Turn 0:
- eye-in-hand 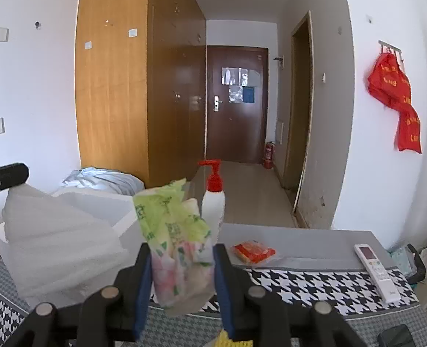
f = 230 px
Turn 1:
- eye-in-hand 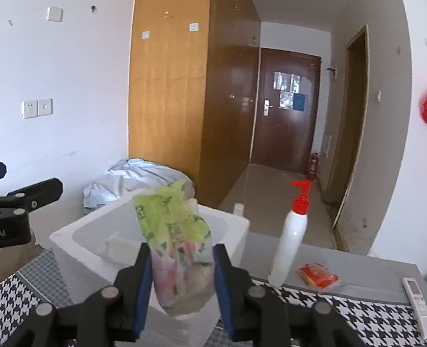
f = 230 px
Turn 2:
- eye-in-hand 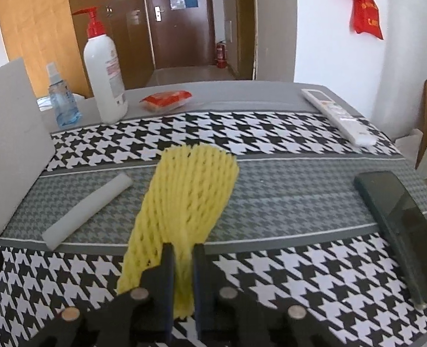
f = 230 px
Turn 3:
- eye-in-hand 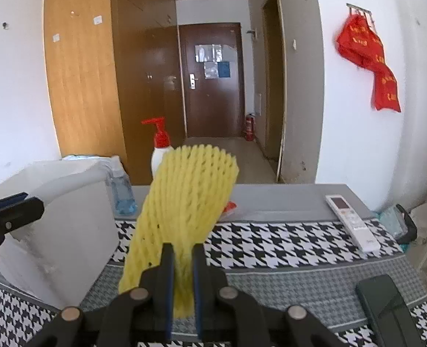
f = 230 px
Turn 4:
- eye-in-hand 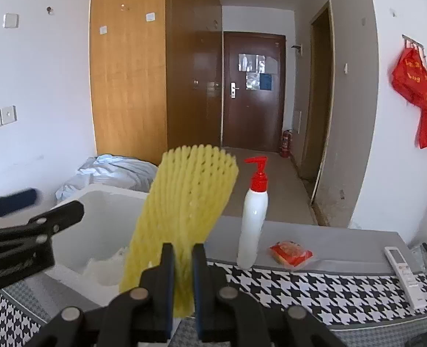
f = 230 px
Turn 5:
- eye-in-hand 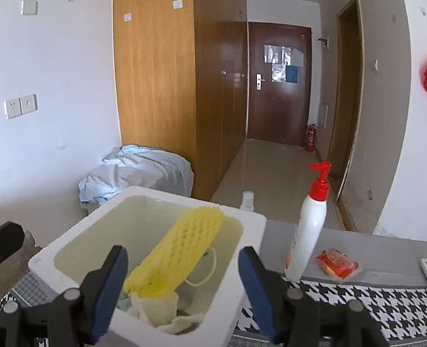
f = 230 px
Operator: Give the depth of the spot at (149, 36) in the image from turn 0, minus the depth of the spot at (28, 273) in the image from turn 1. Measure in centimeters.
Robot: 95.1
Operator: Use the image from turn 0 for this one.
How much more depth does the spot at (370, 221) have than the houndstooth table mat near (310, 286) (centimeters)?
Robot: 91.8
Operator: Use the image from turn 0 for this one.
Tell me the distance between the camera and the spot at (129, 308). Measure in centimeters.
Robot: 6.2
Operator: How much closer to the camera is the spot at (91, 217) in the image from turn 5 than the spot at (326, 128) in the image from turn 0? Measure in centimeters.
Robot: 132.8
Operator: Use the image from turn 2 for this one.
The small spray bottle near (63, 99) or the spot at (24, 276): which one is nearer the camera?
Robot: spot at (24, 276)
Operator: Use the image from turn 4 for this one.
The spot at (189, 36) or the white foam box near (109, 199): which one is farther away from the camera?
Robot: spot at (189, 36)
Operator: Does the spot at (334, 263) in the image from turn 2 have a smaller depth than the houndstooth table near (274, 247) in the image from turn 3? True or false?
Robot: true
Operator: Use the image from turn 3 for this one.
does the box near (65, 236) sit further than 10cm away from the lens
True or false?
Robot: true
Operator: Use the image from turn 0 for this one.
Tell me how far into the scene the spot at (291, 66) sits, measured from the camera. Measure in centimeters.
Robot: 246.6
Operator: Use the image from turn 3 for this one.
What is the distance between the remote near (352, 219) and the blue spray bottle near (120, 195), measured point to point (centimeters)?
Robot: 48.3
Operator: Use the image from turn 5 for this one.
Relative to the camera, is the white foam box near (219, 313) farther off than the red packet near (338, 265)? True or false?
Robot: false
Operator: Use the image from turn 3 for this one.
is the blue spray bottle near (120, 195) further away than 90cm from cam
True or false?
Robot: false
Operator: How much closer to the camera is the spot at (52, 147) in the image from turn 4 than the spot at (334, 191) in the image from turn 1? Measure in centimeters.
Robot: 147.2
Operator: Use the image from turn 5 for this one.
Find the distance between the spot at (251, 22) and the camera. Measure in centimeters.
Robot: 304.4
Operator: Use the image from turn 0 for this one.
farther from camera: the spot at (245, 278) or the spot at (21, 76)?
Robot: spot at (21, 76)
